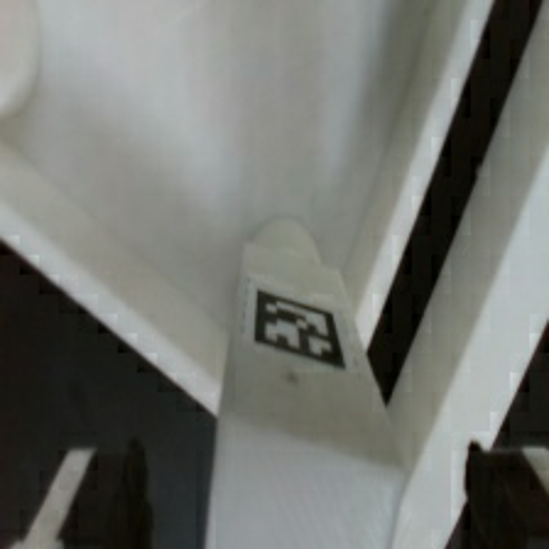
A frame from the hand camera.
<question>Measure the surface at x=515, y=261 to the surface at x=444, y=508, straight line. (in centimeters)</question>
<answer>Measured point to point, the surface at x=515, y=261 and the surface at x=444, y=508 are 5.3 centimeters apart.</answer>
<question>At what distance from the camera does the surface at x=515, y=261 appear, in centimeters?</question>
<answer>The camera is separated from the surface at x=515, y=261 by 12.3 centimeters.</answer>
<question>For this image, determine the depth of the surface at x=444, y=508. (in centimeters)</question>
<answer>From the lens, the surface at x=444, y=508 is about 13.6 centimeters away.</answer>
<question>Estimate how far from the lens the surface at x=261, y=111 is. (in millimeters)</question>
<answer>Along the camera's viewing axis, the surface at x=261, y=111 is 142 millimeters out.</answer>
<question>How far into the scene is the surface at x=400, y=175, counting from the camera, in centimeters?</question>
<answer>Along the camera's viewing axis, the surface at x=400, y=175 is 12.0 centimeters out.</answer>
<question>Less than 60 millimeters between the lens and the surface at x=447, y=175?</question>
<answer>no</answer>
